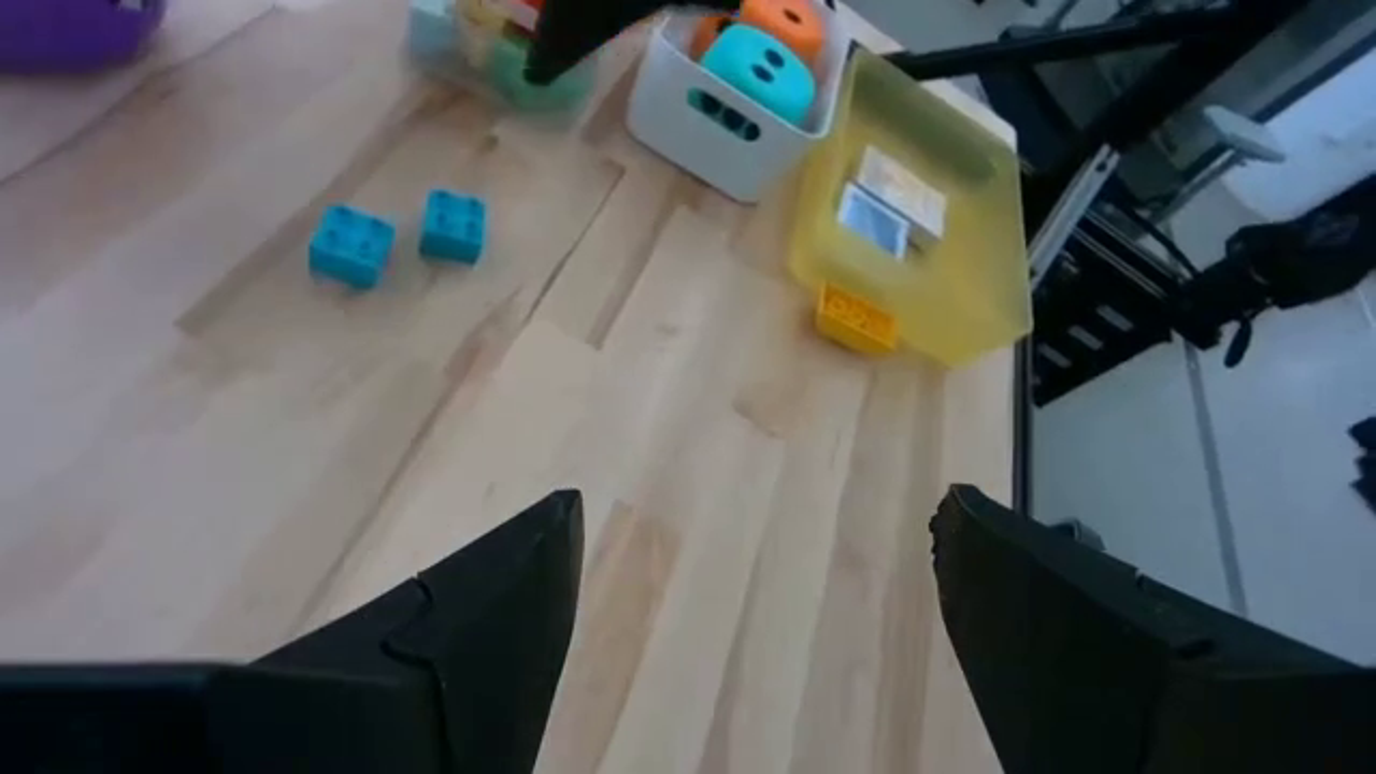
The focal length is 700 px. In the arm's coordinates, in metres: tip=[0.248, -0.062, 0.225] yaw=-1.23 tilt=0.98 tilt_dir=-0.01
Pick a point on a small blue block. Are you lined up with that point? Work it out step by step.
Small blue block: at (351, 244)
Going straight down, the gripper lands at: (465, 704)
Error right in the image: about -0.094 m
Error up in the image: about 0.206 m
Image right, in the arm's axes = (cos(yaw), sin(yaw)) = (cos(-1.23), sin(-1.23)) = (0.334, -0.942)
Image up, in the arm's axes = (-sin(yaw), cos(yaw)) = (0.942, 0.334)
Move = error right * image right + error up * image up = -0.094 * (0.334, -0.942) + 0.206 * (0.942, 0.334) = (0.163, 0.157) m
New position = tip + move = (0.248, -0.062) + (0.163, 0.157) = (0.411, 0.095) m
Length of the move = sqrt(0.163^2 + 0.157^2) = 0.226 m
Lined up (within 0.02 m)? 0.226 >= 0.02, so no
